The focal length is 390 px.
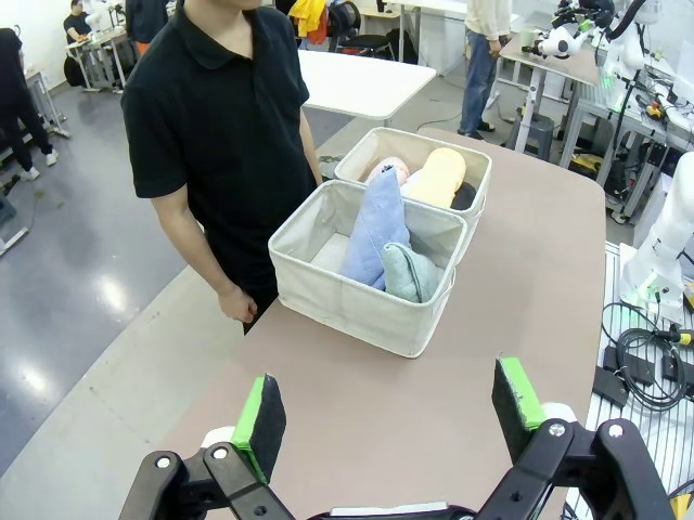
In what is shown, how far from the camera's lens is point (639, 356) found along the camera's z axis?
0.740 metres

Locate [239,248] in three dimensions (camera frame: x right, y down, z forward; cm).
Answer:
(-23.5, -3.6, 84.7)

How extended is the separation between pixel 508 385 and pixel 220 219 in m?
0.749

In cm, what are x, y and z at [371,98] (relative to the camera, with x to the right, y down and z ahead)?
(9.3, -60.0, 132.5)

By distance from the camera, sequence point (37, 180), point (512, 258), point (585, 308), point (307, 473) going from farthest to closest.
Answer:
point (37, 180), point (512, 258), point (585, 308), point (307, 473)

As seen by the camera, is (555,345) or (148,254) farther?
(148,254)

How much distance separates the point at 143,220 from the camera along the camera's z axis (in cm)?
225.7

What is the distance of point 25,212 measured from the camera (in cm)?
238.8

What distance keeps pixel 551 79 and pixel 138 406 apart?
410.9cm

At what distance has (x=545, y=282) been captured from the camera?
2.399 feet

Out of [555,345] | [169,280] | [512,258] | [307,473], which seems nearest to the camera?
[307,473]

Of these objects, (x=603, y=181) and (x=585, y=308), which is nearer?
(x=585, y=308)

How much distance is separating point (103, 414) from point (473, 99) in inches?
113.50

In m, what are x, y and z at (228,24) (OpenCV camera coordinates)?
(-0.193, -0.396, 0.543)

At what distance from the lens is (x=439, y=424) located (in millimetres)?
552

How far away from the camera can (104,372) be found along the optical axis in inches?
60.22

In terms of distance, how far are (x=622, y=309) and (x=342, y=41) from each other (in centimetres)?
332.5

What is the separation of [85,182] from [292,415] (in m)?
2.966

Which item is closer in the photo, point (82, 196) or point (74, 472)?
point (74, 472)

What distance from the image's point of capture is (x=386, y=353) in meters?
0.636

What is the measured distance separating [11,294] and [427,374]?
2577 millimetres

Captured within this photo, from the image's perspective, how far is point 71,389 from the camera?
1.468 m

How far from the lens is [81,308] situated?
179.1 centimetres
